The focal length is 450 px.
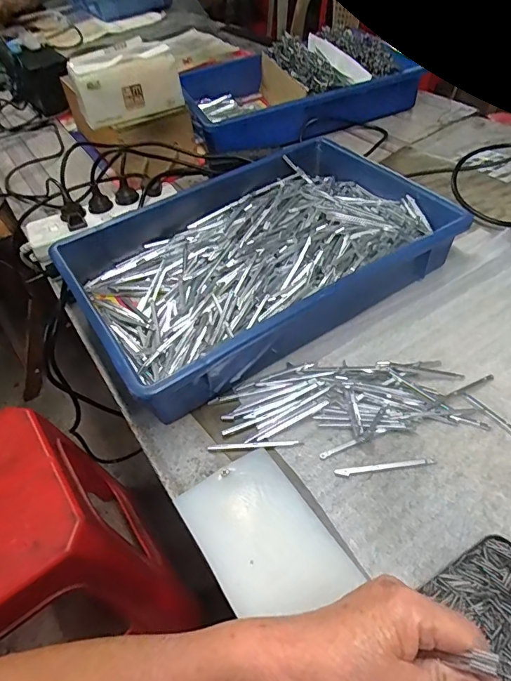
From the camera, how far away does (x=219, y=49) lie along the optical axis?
1091mm

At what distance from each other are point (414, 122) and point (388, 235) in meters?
0.391

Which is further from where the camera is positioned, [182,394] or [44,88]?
[44,88]

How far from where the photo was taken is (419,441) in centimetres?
42.0

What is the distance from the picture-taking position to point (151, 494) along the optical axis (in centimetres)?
100.2

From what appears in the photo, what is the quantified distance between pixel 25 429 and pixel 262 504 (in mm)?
422

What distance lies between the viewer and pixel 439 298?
0.529m

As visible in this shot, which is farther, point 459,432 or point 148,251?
point 148,251

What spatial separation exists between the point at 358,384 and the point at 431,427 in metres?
0.078

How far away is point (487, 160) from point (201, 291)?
0.493 metres

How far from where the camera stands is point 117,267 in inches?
23.30

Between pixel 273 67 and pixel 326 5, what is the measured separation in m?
0.708

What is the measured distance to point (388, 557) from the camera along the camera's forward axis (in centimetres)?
35.5

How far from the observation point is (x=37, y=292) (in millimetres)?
987

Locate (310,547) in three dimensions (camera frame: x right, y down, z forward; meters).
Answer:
(0.044, 0.166, 0.363)

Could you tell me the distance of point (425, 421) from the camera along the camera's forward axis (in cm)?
43.1

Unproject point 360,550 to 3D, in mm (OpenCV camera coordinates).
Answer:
(84, 167, 360)

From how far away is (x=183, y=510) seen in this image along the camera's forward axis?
38.7 cm

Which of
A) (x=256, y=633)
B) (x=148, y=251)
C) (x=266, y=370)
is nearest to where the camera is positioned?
(x=256, y=633)

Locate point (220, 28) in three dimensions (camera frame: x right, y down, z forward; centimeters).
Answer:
(-9.2, -80.6, 116.8)

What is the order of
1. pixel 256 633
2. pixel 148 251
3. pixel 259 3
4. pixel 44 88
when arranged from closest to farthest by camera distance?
pixel 256 633 < pixel 148 251 < pixel 44 88 < pixel 259 3

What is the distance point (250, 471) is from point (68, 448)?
522 mm

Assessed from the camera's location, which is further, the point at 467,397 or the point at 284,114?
the point at 284,114
